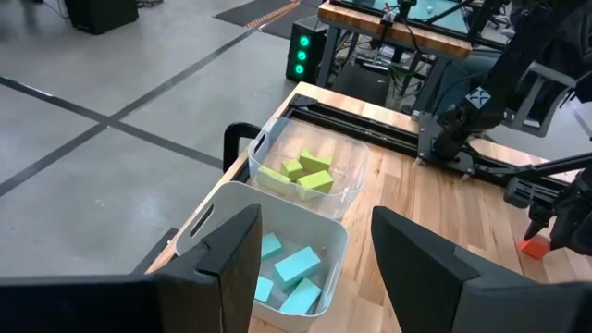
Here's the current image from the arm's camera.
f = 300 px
**Question:** Considering only down and up in the image, which one brings the gripper closer to the light blue cube located at column 270, row 243?
**Answer:** down

**Question:** Should the gripper move down or up in the image if it needs to close in on the light blue block located at column 301, row 300?
**Answer:** down

**Question:** which way from the jaws is the light blue cube located at column 270, row 243 in the image, right or left?
**Answer:** left

